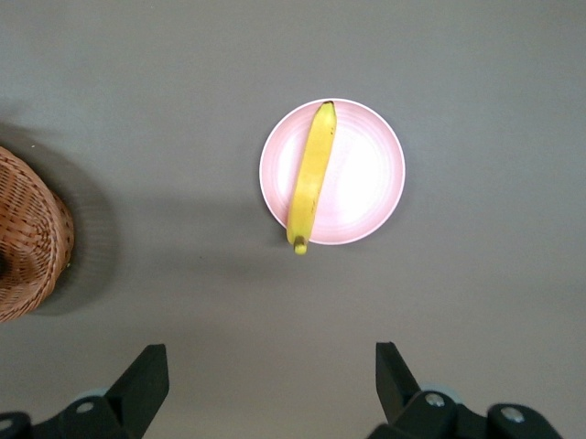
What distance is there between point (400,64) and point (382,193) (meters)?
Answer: 0.177 meters.
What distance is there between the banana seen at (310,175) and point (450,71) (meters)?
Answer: 0.240 meters.
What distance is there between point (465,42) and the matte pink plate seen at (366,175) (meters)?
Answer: 0.221 meters.
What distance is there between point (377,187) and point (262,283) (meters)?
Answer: 0.221 meters.
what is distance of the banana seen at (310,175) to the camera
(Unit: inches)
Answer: 18.3 inches.
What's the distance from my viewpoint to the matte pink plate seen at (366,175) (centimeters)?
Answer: 49.5 centimeters.
